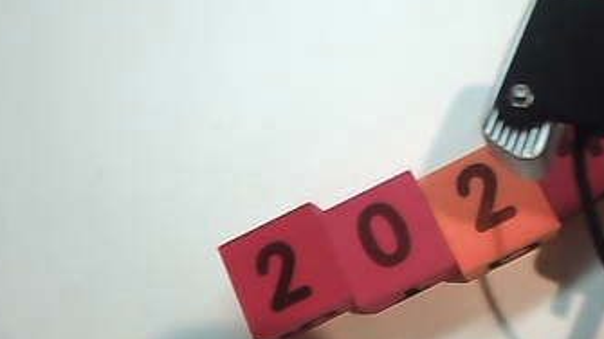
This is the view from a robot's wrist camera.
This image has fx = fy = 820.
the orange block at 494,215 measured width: 5.0 cm
